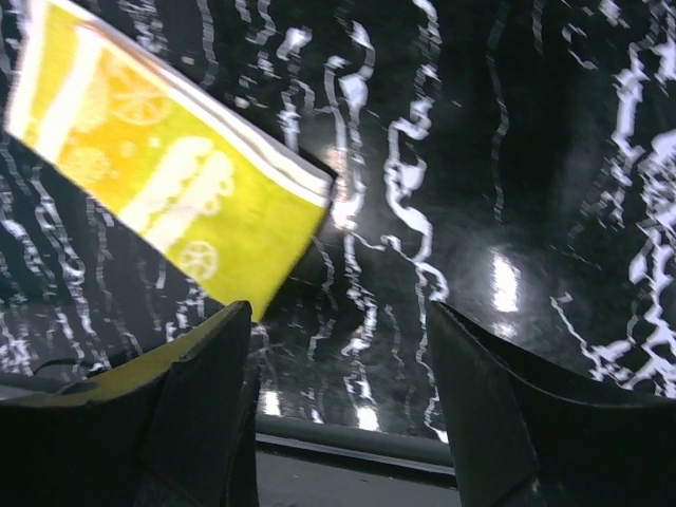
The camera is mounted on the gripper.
is the yellow towel located at column 230, row 206 left of the jaws
Yes or no? Yes.
What is the projected distance from the fingertips to the yellow towel located at column 230, row 206 along the approach direction? In inches, please. Round it. About 5 inches.
